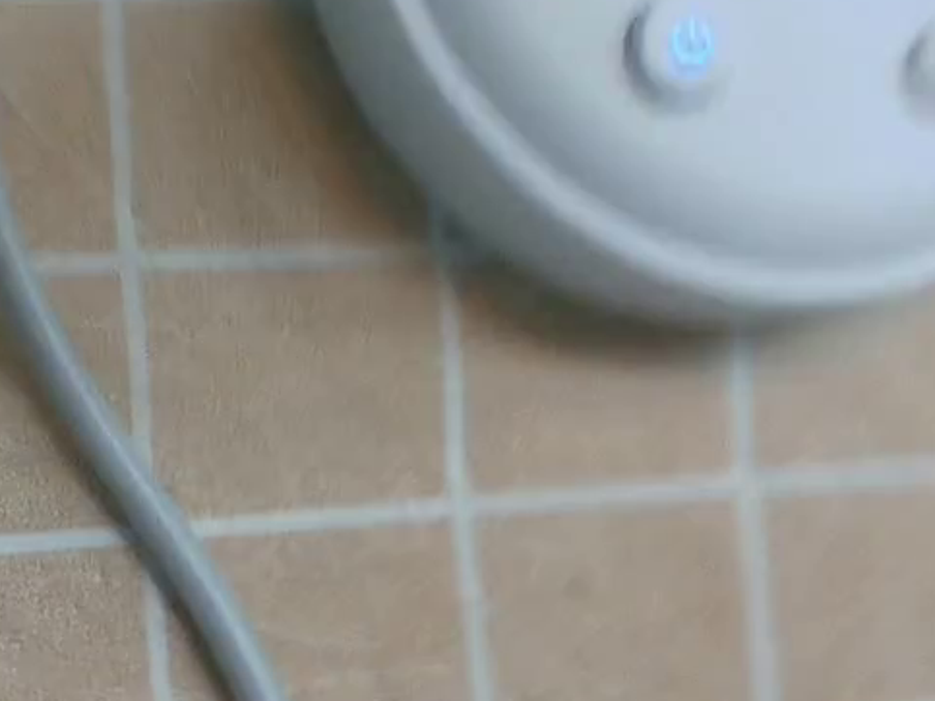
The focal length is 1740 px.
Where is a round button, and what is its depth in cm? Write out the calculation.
Pixel: (674, 35)
Endpoints: (678, 2), (678, 107)
Apparent size = 107 - 2 = 105 px
Physical size ≈ 1.6 cm
Distance = focal length · physical size / apparent size = 1740 · 1.6 / 105 = 26.5 cm
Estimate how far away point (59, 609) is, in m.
0.26
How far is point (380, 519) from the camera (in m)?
0.27
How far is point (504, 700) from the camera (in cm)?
27.6
